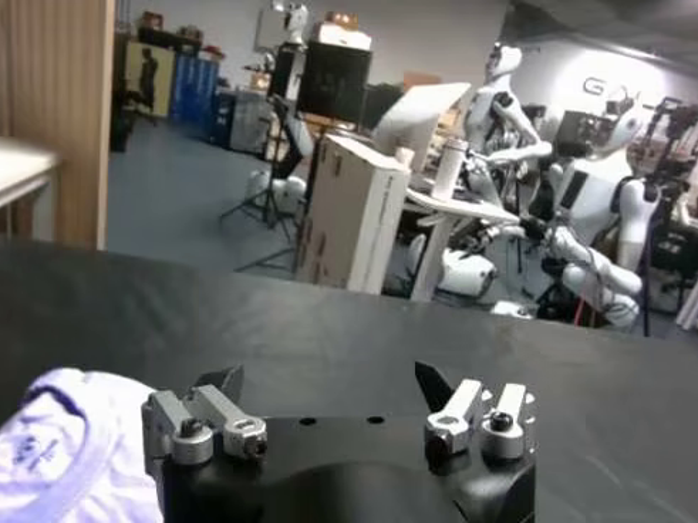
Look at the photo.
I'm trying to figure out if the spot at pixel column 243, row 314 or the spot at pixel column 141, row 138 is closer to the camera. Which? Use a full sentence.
When the spot at pixel column 243, row 314 and the spot at pixel column 141, row 138 are compared by distance to the camera, the closer is the spot at pixel column 243, row 314.
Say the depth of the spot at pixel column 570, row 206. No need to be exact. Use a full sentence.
From where the picture was taken, the spot at pixel column 570, row 206 is about 2.0m away.
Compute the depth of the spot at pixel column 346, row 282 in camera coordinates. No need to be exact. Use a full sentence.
The estimated depth of the spot at pixel column 346, row 282 from the camera is 1.5m.
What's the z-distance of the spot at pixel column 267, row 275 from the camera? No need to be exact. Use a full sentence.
The distance between the lens and the spot at pixel column 267, row 275 is 2.6m.
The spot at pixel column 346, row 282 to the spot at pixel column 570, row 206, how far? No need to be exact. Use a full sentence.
The distance of the spot at pixel column 346, row 282 from the spot at pixel column 570, row 206 is about 1.1m.
